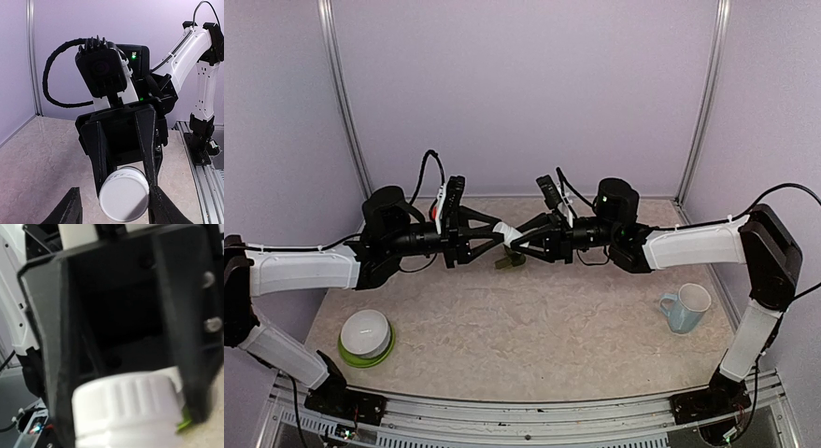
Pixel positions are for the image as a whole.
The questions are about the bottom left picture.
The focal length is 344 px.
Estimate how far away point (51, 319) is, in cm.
11.8
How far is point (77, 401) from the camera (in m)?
0.087
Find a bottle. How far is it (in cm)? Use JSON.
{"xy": [130, 444], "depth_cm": 7.7}
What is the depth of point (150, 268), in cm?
14.7
